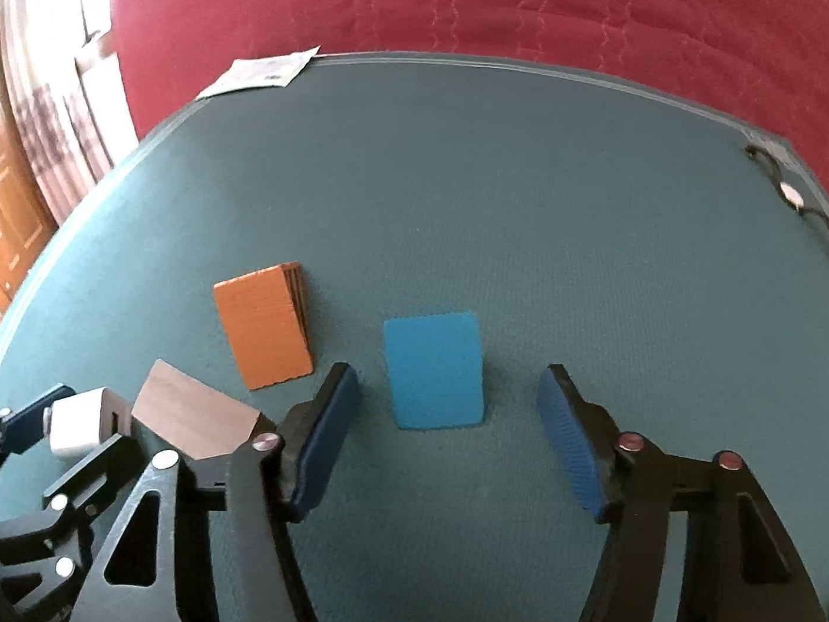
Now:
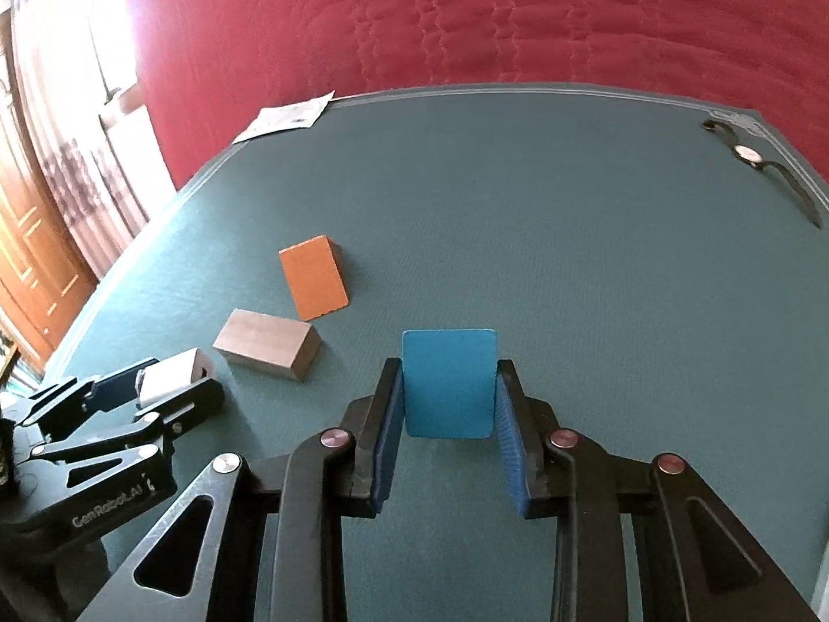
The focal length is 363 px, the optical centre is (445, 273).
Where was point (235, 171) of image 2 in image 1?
[191, 138]
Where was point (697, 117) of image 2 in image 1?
[734, 138]
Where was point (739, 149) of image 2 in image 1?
[783, 188]
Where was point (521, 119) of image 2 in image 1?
[547, 108]
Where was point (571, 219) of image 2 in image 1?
[624, 261]
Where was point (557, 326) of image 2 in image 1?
hidden
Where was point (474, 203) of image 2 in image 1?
[496, 220]
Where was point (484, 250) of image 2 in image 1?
[513, 300]
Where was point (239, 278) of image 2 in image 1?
[171, 296]
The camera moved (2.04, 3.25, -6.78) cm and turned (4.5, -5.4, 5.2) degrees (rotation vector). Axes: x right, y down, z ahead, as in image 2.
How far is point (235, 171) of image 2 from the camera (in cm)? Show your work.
Same point in image 1: (191, 138)
Lens distortion: too large to triangulate
Depth: about 36.2 cm
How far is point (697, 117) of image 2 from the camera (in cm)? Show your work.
Same point in image 1: (734, 138)
Lens distortion: too large to triangulate
Depth: about 32.3 cm
